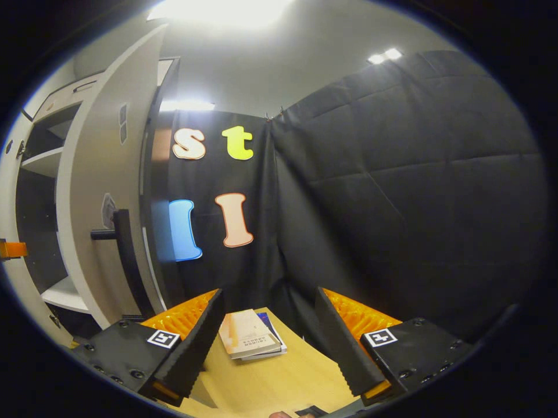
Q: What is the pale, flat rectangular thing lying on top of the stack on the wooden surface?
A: It appears to be a book with a light-colored cover.
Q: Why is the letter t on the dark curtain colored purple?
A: The letter t isn't purple; it is yellow-green.
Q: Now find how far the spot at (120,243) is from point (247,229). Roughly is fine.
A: My estimate is 100 centimetres.
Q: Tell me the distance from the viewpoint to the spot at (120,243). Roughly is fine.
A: Roughly 10 centimetres.
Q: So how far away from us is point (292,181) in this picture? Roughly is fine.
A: It's roughly 107 centimetres from the lens.
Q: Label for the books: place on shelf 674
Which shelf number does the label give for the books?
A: Shelf 674
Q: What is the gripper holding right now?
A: Nothing, it's empty.
